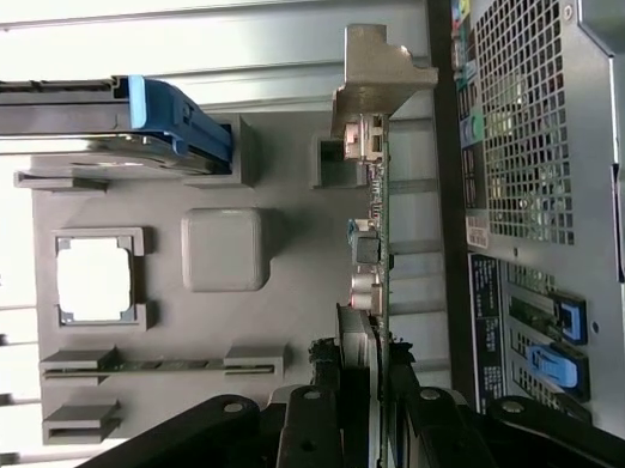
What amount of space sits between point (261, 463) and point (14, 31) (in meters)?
0.330

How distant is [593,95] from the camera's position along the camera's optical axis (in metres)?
0.141

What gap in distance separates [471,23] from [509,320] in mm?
173

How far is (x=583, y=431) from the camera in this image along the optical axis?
91 millimetres

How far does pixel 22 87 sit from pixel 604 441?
18.4 centimetres

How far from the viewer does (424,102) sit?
299 mm

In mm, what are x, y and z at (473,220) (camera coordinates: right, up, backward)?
(95, 8, -274)

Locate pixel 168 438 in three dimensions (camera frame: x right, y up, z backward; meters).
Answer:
(-0.027, -0.039, -0.091)

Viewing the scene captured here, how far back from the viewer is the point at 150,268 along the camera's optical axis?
0.307m

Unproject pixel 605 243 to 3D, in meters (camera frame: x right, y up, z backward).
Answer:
(0.092, -0.003, -0.142)

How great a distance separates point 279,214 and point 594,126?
196mm

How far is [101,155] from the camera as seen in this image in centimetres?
16.5

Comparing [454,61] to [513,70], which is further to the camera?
[454,61]

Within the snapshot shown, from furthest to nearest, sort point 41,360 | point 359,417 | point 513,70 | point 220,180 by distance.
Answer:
point 41,360, point 220,180, point 513,70, point 359,417

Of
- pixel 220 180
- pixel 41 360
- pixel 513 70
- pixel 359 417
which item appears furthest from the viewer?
pixel 41 360

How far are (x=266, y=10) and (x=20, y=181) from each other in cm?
17.8

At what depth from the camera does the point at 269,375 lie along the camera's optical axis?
285mm

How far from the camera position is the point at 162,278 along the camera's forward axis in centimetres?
30.7

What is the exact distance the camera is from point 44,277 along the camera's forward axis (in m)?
0.309

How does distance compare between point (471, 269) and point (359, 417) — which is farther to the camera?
point (471, 269)

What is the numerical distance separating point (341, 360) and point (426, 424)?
0.050 metres

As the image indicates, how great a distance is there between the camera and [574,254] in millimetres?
162

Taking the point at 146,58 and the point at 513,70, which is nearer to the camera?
the point at 513,70
